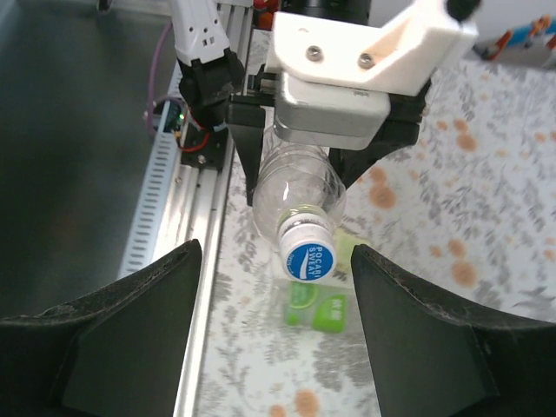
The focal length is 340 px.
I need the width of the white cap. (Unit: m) 0.029 m
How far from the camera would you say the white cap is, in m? 0.177 m
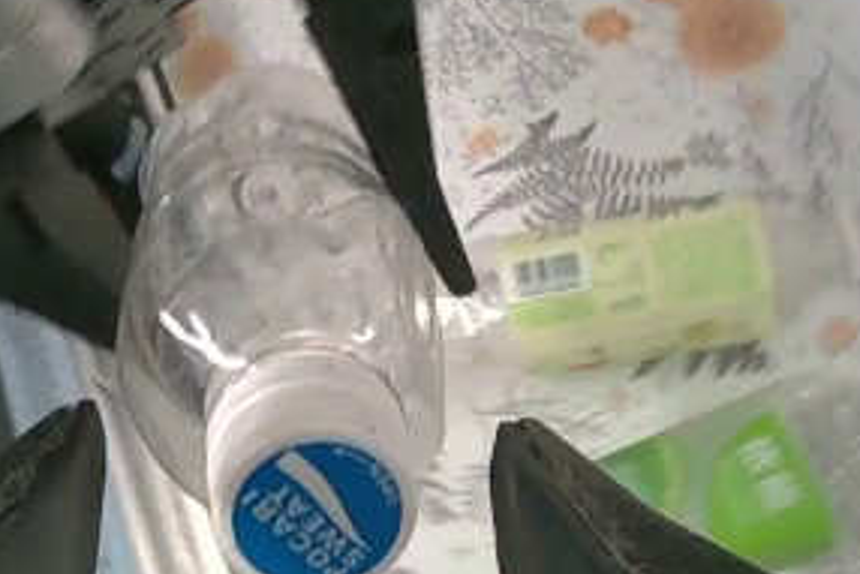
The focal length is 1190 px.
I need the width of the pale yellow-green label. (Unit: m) 0.055 m
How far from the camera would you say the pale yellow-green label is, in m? 0.447 m
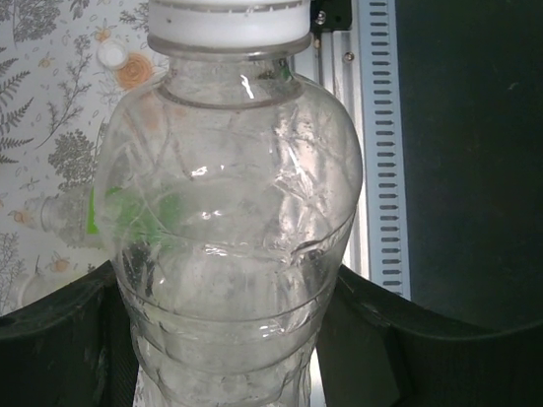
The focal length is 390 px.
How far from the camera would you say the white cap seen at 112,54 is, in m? 0.406 m
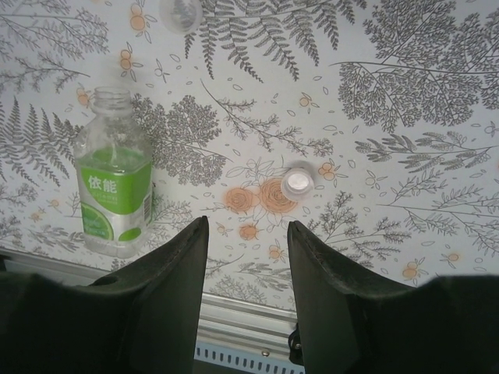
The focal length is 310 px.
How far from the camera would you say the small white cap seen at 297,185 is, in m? 0.285 m
